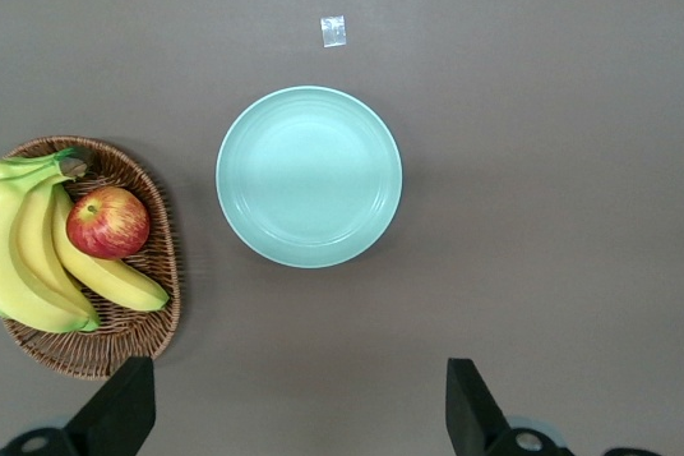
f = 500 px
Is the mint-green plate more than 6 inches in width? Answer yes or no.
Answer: yes
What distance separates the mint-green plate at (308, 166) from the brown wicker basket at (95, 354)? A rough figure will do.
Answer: 13 inches
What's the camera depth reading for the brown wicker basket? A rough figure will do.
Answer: 22 inches
